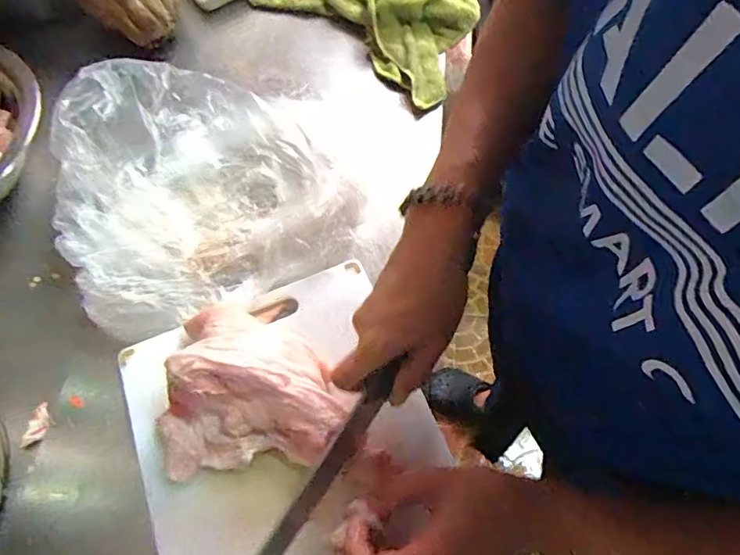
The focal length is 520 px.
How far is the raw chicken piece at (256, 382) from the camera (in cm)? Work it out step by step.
Edges: (168, 395), (358, 395)
Physical size ≈ 13.9 cm
Size in the image = 358 − 168 = 190 px
Distance = focal length × physical size ÷ size in the image = 520 × 13.9 ÷ 190 = 38.0 cm
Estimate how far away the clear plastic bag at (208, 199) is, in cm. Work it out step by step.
Edges: (55, 199), (366, 199)
Physical size ≈ 28.7 cm
Size in the image = 366 − 55 = 311 px
Distance = focal length × physical size ÷ size in the image = 520 × 28.7 ÷ 311 = 48.0 cm
